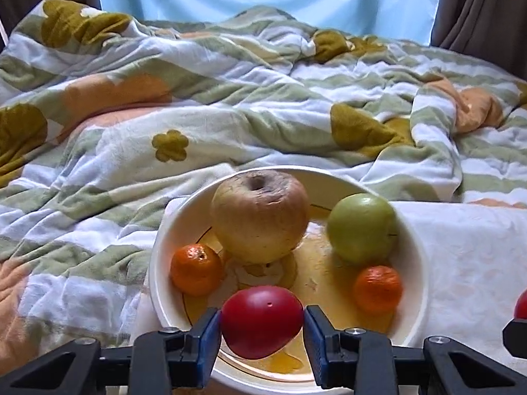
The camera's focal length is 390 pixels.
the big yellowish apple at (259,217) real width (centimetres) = 6.7
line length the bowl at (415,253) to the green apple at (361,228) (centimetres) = 4.6
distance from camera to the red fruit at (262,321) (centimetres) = 13.5
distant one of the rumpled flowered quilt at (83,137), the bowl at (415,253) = rumpled flowered quilt
